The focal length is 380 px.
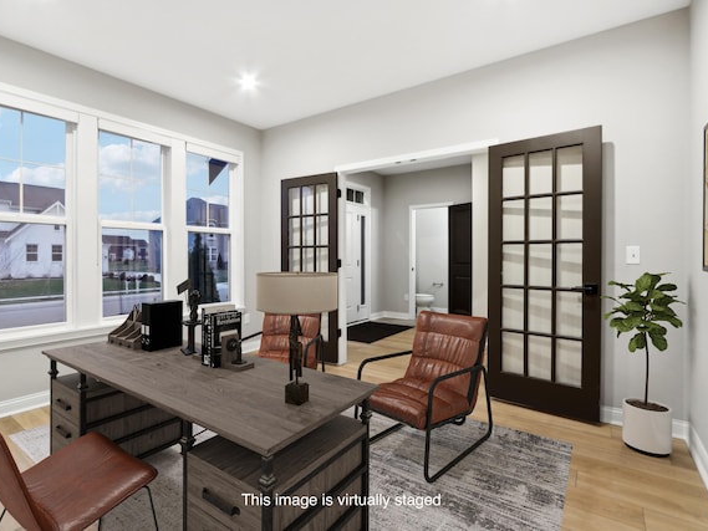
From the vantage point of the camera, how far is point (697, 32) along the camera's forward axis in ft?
8.23

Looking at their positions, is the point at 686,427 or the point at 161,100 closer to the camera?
the point at 686,427

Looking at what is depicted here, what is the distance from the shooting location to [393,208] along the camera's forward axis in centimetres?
758

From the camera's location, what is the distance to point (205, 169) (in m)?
4.60

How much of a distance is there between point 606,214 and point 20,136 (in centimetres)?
474

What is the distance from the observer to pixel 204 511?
4.38 ft

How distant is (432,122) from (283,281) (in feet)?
9.50

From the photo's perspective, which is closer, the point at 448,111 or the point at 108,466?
the point at 108,466

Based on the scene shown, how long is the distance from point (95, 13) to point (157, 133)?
4.48 feet

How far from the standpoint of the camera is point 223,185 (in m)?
4.80

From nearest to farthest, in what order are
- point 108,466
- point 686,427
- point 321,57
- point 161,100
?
1. point 108,466
2. point 686,427
3. point 321,57
4. point 161,100

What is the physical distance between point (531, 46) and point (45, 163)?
421cm

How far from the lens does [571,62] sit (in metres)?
3.07

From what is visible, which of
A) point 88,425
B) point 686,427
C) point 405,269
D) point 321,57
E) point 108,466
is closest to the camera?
point 108,466

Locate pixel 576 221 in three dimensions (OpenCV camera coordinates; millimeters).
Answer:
(1705, -335, 3002)

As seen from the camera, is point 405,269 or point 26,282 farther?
point 405,269

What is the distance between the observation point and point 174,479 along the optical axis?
2083 mm

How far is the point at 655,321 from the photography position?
2.74 meters

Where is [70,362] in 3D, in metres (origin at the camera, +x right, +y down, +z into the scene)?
(-1.44, 0.49, 1.89)

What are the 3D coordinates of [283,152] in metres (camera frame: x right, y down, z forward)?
(-0.92, -1.45, 4.88)

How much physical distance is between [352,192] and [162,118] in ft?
11.4

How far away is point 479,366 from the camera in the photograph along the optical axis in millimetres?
2458

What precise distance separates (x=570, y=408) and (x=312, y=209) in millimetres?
3222
